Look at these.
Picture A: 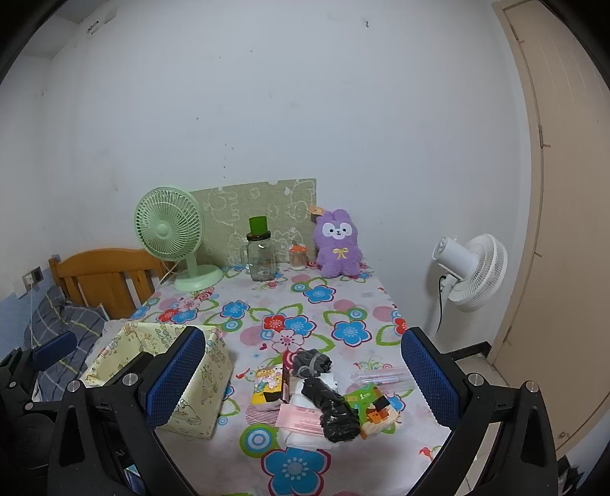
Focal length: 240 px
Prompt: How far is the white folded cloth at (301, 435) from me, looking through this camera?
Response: 0.234m

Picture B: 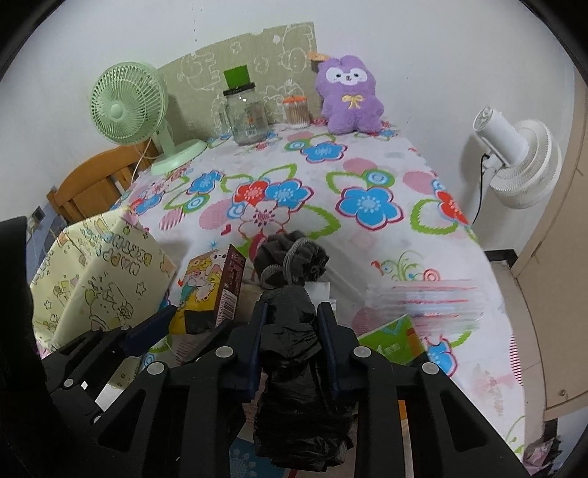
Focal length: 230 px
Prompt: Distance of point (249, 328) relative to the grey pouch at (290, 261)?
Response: 0.087m

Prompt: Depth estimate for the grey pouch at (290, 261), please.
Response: 0.176m

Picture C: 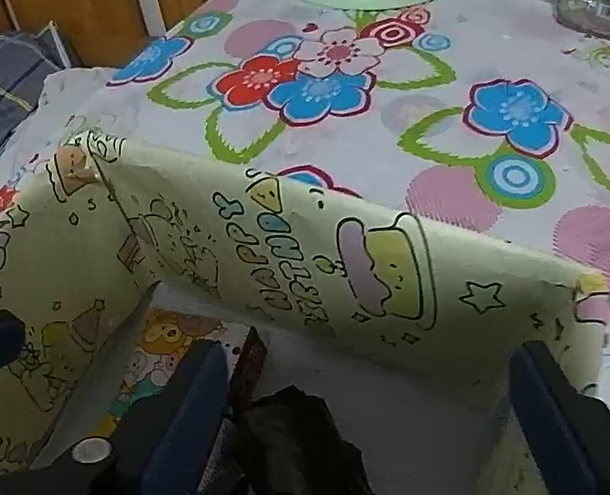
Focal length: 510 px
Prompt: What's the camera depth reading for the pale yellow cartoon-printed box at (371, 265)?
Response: 0.156m

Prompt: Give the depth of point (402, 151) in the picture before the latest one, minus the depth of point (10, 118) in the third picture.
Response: -0.378m

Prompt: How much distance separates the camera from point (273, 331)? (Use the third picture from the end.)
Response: 0.477m

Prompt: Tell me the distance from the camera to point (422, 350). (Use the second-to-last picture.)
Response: 0.118m

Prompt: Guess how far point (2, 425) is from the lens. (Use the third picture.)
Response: 0.167m

